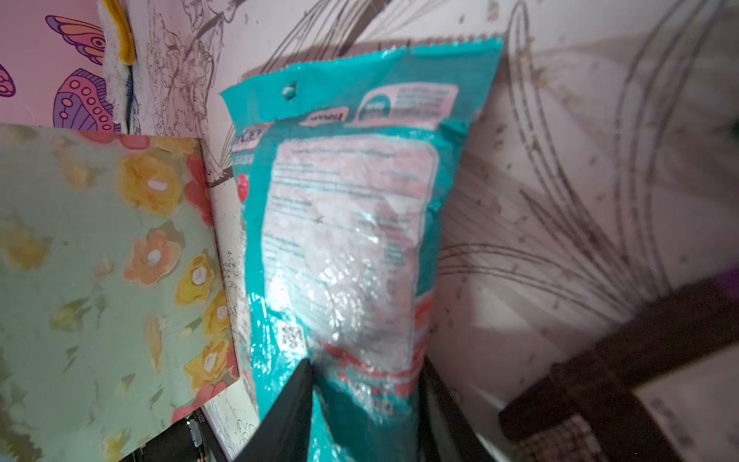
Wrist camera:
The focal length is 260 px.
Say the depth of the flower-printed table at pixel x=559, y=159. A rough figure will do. I'd say 6 cm.
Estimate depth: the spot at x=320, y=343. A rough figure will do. That's 8 cm.
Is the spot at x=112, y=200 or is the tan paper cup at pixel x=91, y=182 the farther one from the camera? I can't see the tan paper cup here.
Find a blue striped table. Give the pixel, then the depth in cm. I don't see any blue striped table in this image.
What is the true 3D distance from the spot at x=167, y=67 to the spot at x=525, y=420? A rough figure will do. Somewhere around 33 cm.
